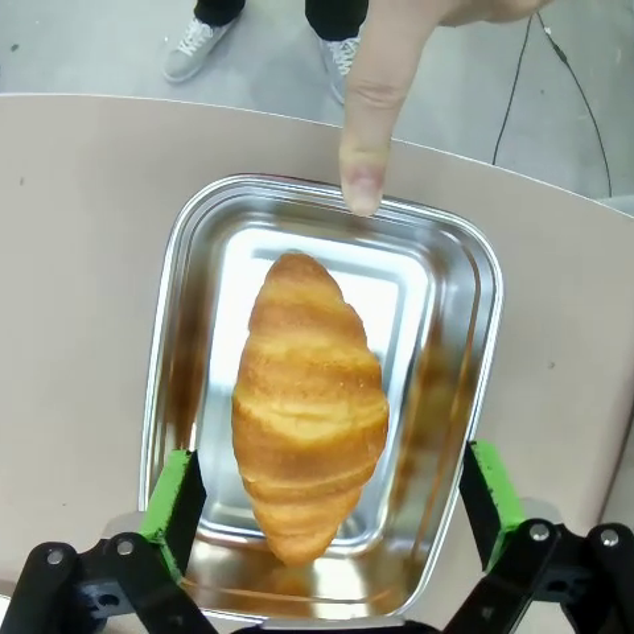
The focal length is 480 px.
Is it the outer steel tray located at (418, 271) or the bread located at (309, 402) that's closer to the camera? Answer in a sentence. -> Of the outer steel tray located at (418, 271) and the bread located at (309, 402), the camera is closer to the bread.
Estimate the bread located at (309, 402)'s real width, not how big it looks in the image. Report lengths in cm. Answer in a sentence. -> The bread located at (309, 402) is approximately 6.4 cm in width.
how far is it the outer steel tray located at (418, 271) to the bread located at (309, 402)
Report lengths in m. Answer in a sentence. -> Between the outer steel tray located at (418, 271) and the bread located at (309, 402), the distance is 0.084 m.
